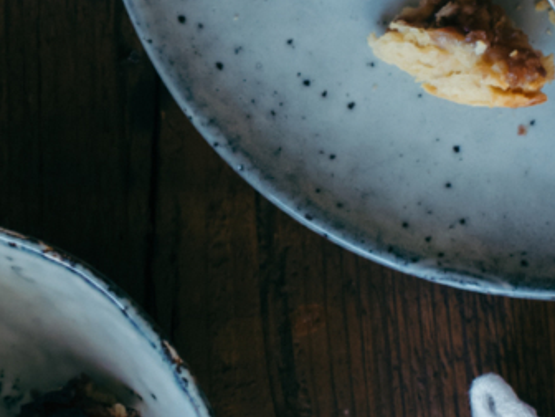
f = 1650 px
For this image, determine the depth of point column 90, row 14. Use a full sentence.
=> The depth of point column 90, row 14 is 15.2 inches.
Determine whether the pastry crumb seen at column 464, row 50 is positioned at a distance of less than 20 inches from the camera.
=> yes
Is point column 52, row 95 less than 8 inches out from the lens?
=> no
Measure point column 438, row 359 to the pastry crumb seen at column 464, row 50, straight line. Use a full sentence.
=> The straight-line distance between point column 438, row 359 and the pastry crumb seen at column 464, row 50 is 2.9 inches.
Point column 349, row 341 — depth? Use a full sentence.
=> The camera is separated from point column 349, row 341 by 15.2 inches.
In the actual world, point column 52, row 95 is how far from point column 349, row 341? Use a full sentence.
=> A string stretched from point column 52, row 95 to point column 349, row 341 would measure 3.6 inches.
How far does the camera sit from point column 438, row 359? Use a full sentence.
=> The depth at point column 438, row 359 is 15.2 inches.
